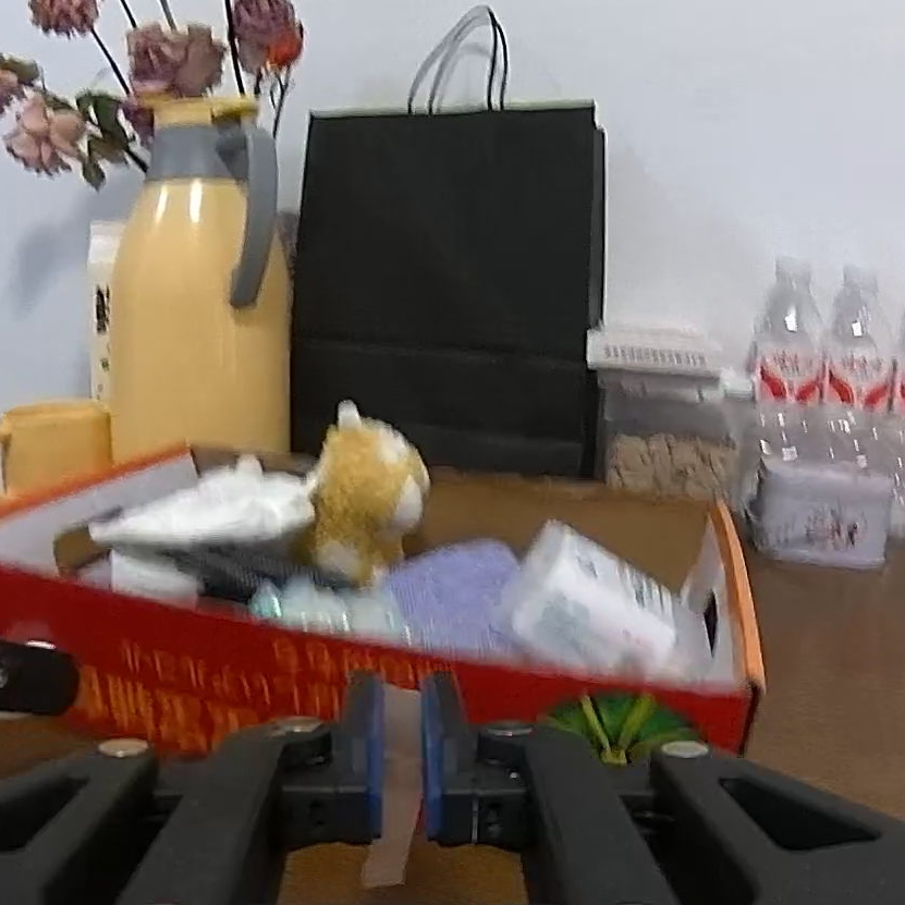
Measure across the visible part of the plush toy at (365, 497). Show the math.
True span ≈ 5.9 cm
Edges: (310, 474), (419, 520)
Apparent span = √((419 − 310)² + (520 − 474)²) = 118 px
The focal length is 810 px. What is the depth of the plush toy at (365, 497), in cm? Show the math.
Depth = focal length × true span ÷ apparent span = 810 × 5.9 ÷ 118 = 40.5 cm
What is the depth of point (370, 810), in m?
0.089
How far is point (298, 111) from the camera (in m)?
0.738
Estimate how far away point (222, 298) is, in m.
0.540
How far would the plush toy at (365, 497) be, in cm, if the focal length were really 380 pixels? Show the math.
Depth = focal length × true span ÷ apparent span = 380 × 5.9 ÷ 118 = 19.0 cm
